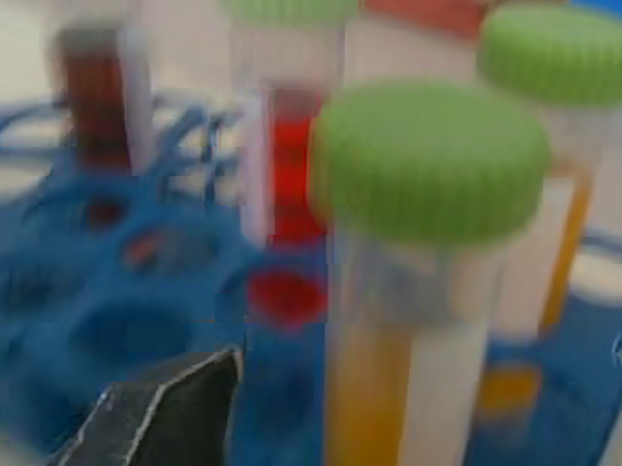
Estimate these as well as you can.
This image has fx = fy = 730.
Question: Grasp planning: width of the green cap located at (x=422, y=164)?
Answer: I'd estimate 3 cm.

Question: What distance separates the green cap located at (x=422, y=164) from the camera?
Answer: The camera is 10 cm from the green cap located at (x=422, y=164).

